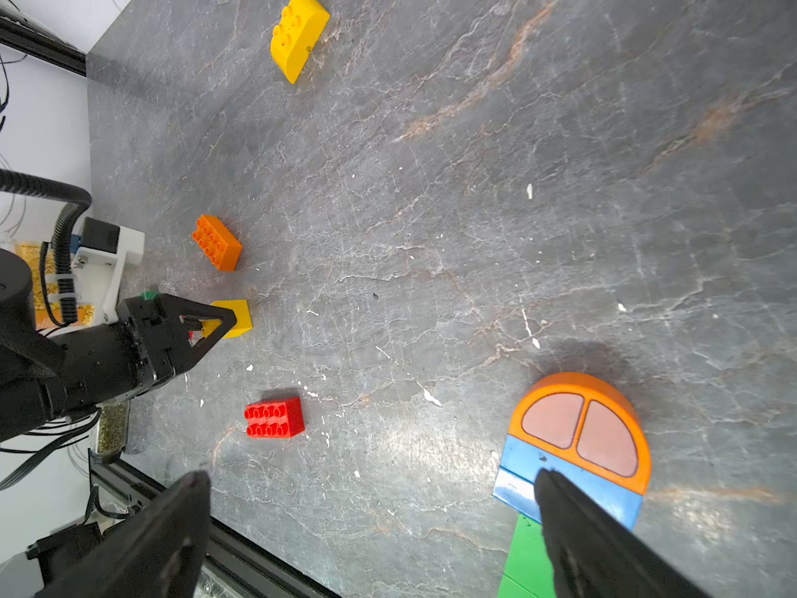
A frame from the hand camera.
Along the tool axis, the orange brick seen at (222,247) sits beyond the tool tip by 29 cm.
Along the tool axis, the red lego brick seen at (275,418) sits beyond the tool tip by 18 cm.
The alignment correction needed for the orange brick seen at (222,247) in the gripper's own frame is 17 cm left and 3 cm down.
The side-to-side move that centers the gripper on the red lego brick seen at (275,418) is 10 cm left.
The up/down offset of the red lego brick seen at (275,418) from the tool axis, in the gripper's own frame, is 16 cm down.
